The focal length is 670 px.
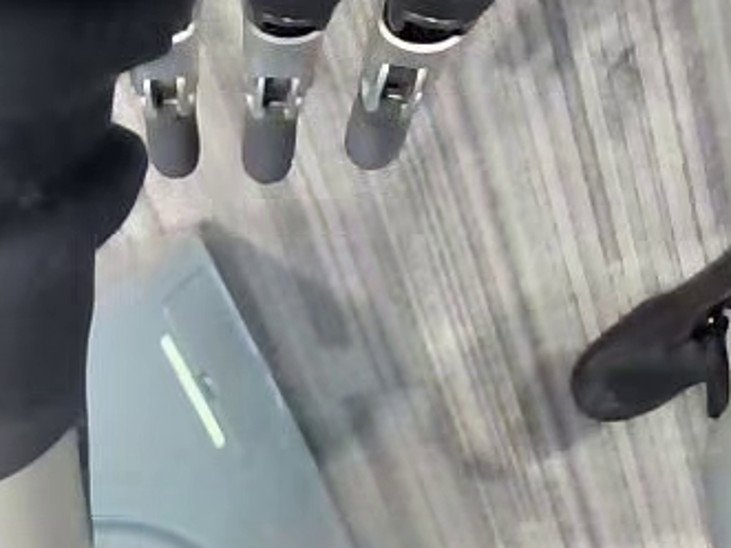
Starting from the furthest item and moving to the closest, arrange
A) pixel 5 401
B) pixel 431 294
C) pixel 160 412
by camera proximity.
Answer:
pixel 431 294 → pixel 160 412 → pixel 5 401

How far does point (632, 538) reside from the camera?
60.1 cm

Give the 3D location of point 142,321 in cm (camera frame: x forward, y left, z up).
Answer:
(42.5, 14.7, -3.2)

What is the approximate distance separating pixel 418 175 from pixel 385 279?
0.287ft

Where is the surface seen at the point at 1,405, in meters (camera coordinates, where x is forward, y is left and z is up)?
(0.057, 0.033, -0.012)

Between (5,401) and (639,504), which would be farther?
(639,504)

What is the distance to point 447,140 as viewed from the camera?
480 mm

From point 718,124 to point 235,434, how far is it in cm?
39.0

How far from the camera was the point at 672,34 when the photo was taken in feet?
1.454

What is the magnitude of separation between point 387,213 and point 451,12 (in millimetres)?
388

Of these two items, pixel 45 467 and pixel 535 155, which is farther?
pixel 535 155

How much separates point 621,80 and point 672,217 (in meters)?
0.102

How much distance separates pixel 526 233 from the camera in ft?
1.649

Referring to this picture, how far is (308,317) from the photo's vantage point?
54.9cm

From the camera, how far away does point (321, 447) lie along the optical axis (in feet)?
1.987

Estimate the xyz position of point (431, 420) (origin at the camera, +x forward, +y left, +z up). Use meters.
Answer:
(0.577, -0.052, -0.121)

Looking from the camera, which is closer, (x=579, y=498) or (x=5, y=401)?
(x=5, y=401)

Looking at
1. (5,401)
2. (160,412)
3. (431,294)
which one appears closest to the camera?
(5,401)

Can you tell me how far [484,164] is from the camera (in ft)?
1.590

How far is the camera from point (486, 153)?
1.579 feet

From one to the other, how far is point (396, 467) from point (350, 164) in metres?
0.276

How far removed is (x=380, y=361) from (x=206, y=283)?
157 mm

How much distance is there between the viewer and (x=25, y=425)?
0.061m
